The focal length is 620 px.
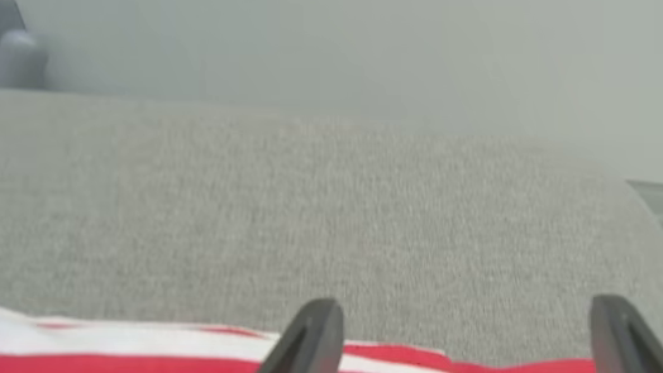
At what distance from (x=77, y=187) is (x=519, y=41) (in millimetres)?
429

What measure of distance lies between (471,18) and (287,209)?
0.346m

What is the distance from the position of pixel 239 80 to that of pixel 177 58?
0.188ft

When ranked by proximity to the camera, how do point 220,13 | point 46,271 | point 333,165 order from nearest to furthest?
point 46,271 < point 333,165 < point 220,13

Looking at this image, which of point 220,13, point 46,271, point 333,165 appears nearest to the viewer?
point 46,271

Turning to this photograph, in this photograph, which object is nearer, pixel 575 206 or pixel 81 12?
pixel 575 206

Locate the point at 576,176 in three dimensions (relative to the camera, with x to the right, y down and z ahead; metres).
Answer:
(0.142, -0.007, 0.350)

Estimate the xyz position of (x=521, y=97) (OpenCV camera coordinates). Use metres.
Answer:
(0.195, -0.092, 0.634)

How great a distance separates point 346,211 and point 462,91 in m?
0.369

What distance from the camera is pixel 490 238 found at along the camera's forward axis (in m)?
0.293

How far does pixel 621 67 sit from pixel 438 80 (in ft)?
0.610

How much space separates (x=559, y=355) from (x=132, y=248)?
0.183 m

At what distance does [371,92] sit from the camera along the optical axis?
2.085ft

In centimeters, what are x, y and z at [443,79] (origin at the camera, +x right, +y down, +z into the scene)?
(11.0, -10.5, 61.8)

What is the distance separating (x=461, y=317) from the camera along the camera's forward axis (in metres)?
0.257

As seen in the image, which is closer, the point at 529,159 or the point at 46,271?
the point at 46,271

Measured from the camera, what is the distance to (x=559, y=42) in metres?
0.582

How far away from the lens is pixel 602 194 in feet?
1.130

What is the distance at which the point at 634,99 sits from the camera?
24.94 inches

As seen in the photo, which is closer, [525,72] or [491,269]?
[491,269]

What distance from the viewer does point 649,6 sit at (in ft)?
1.803

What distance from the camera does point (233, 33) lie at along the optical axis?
1.953 feet

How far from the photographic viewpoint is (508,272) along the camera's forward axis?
0.278m
